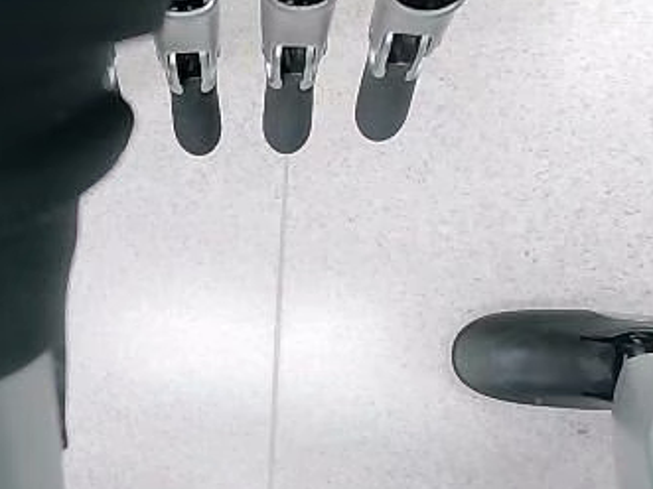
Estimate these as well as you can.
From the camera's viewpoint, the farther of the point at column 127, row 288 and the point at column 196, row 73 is the point at column 127, row 288.
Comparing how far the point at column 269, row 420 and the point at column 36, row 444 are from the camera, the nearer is the point at column 36, row 444.
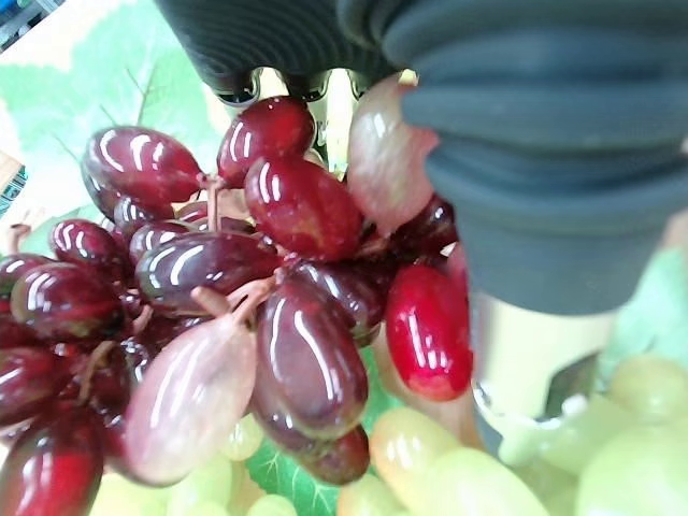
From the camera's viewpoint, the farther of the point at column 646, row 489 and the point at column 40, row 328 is the point at column 40, row 328.
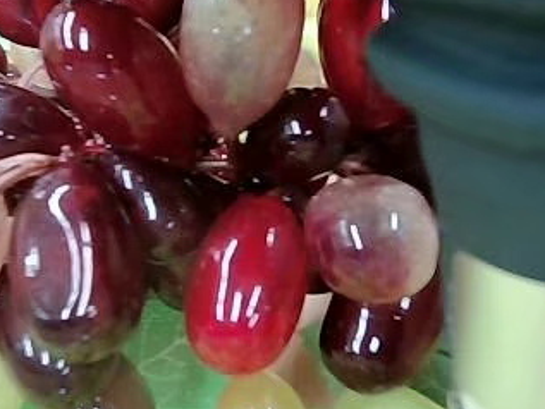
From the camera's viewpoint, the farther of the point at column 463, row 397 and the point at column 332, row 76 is the point at column 332, row 76.
